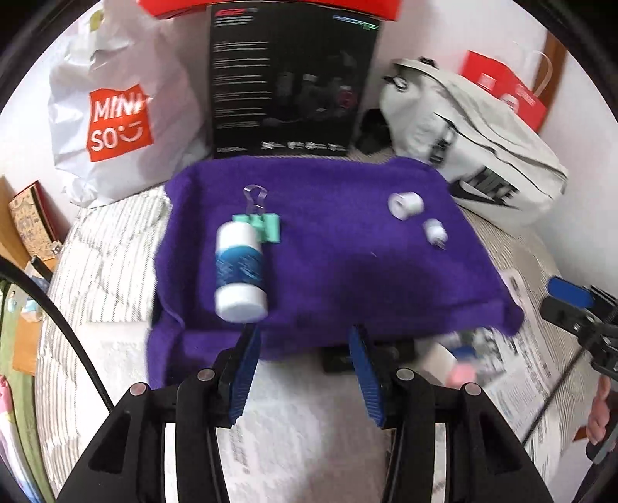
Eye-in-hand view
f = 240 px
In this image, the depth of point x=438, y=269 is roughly 23.3 cm.
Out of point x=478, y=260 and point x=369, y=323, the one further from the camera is point x=478, y=260.
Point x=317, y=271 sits 21.2 cm from the camera.
